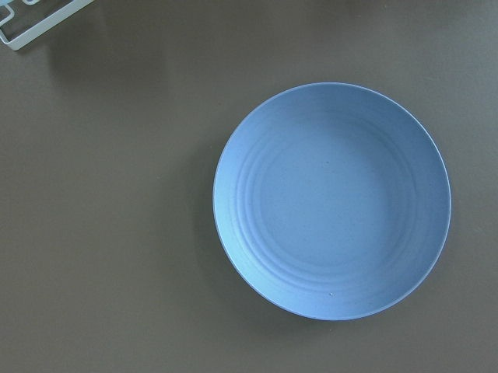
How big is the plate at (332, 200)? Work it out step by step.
True size: about 22.9 cm
Edge pixels: (331, 82), (331, 319)
Size in pixels = 319 - 82 = 237 px
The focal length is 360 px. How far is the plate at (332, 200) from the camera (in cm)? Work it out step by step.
Depth = focal length * true size / size in pixels = 360 * 22.9 / 237 = 34.8 cm
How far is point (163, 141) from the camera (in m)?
0.378
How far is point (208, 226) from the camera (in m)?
0.367
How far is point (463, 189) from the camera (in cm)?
37.2
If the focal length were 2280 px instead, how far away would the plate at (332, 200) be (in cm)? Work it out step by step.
Depth = focal length * true size / size in pixels = 2280 * 22.9 / 237 = 220.3 cm
